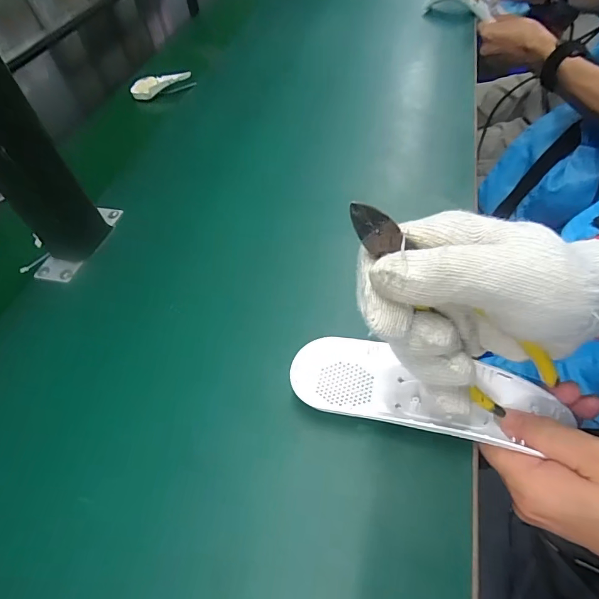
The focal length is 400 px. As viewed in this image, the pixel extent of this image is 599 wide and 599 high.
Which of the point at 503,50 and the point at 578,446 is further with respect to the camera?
the point at 503,50

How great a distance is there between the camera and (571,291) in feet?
0.597

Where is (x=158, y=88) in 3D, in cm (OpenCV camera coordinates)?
(-21.1, -31.6, 60.4)

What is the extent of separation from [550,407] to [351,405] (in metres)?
0.127

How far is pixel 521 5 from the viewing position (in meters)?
0.646

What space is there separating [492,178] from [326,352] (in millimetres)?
656

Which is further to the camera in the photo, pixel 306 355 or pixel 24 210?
pixel 24 210

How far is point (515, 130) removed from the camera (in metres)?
0.753

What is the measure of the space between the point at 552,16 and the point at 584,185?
28.7cm

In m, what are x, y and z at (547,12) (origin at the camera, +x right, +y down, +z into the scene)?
(0.404, -0.468, 0.658)

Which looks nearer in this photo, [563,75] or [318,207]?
[563,75]

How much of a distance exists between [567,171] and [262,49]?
567 millimetres

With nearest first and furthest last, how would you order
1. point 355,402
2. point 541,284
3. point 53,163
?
point 541,284 < point 355,402 < point 53,163

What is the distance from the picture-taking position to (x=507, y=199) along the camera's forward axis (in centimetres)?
74.9

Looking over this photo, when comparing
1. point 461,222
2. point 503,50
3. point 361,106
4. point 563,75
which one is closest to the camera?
point 461,222

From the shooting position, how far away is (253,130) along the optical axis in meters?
0.733

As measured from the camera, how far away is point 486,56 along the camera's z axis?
665 mm

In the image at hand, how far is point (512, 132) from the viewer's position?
0.753m

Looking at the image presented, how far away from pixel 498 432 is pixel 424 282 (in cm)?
12.4

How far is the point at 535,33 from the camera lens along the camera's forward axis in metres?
0.603

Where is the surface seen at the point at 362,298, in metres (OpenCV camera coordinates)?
(0.033, 0.000, 0.210)

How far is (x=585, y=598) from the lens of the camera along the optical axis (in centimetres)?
33.6

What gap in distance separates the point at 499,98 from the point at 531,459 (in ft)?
2.565
